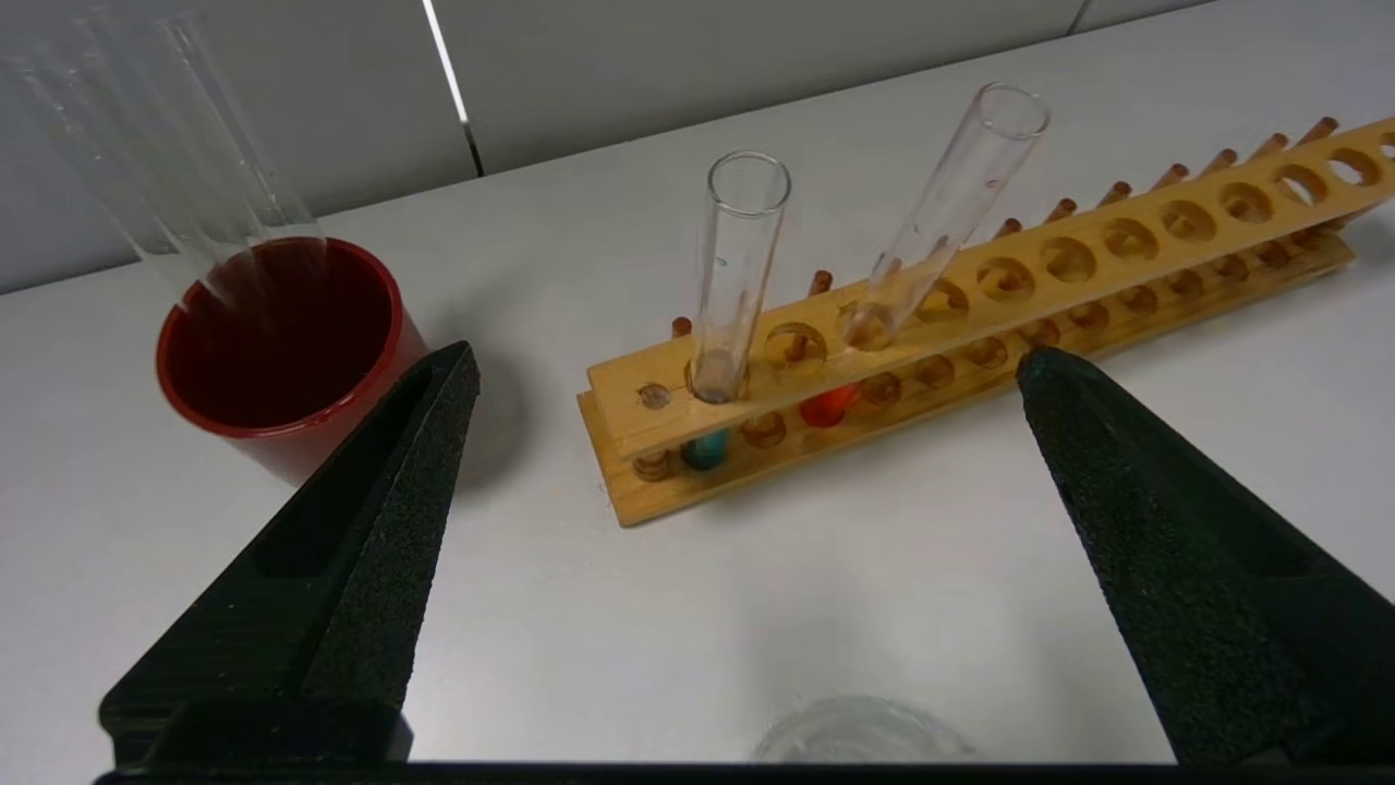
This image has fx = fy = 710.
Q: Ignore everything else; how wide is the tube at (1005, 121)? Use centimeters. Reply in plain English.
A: 1.7 cm, roughly.
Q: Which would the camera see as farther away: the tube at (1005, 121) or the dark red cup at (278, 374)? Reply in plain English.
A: The dark red cup lies farther out.
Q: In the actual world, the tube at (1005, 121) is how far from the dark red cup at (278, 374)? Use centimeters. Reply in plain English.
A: Close to 27.5 cm.
